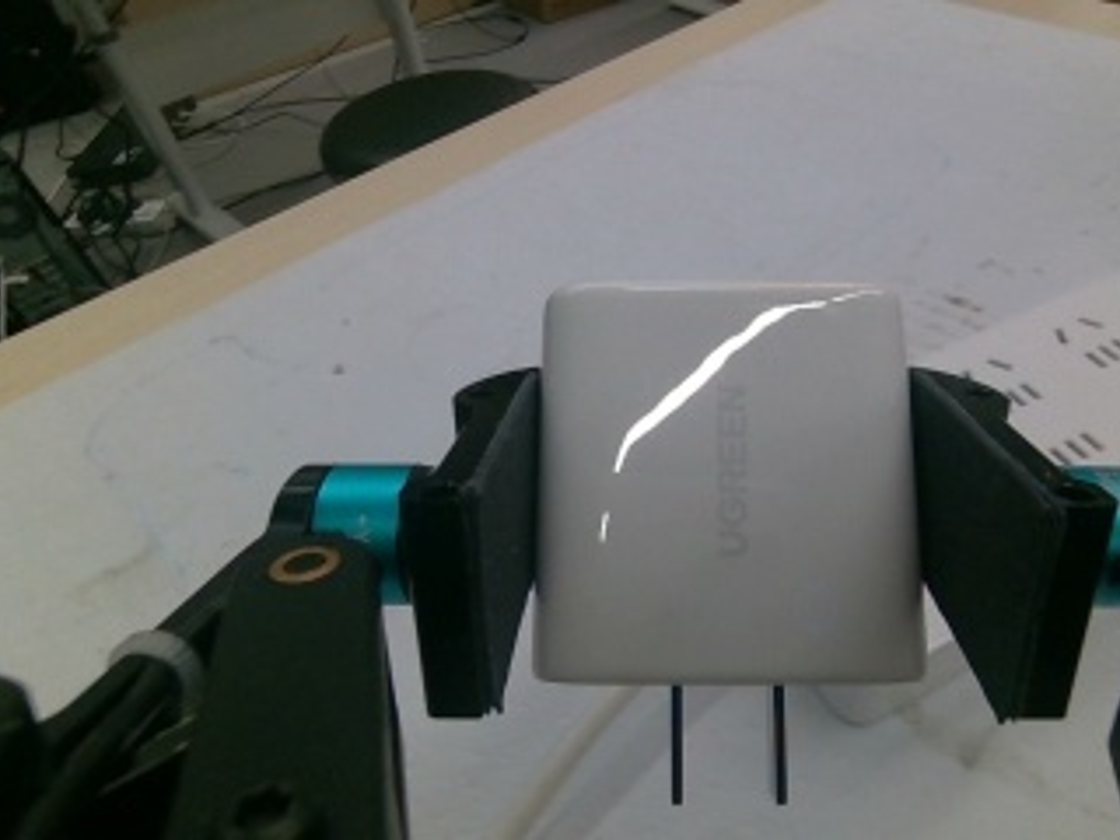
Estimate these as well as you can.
Operator: Judging by the image, how wide do you think the charger block near column 729, row 572 is? I need it in centimeters.
Robot: approx. 4.0 cm
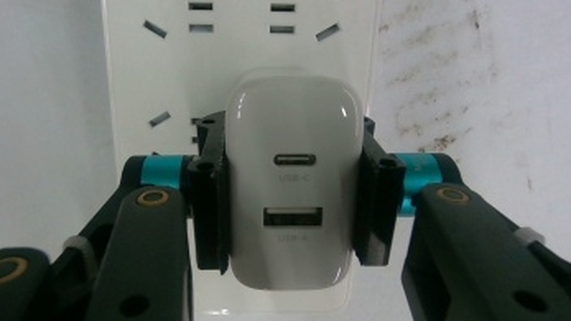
Operator: Judging by the image, how wide do you think the white charger is? I need it in centimeters.
Robot: approx. 3.0 cm
